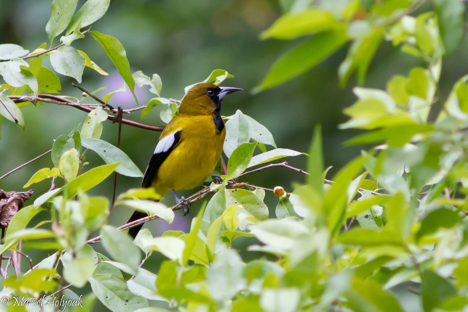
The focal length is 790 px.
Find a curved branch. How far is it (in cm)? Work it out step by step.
Pixel: (80, 107)
Edge pixels: (8, 96), (163, 128)
Apparent size = sqrt((163 - 8)^2 + (128 - 96)^2) = 158 px
Physical size: about 14.1 cm
Distance = focal length * physical size / apparent size = 790 * 14.1 / 158 = 70.5 cm
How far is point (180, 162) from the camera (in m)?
0.931
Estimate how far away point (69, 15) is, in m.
0.661
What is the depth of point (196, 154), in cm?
92.3
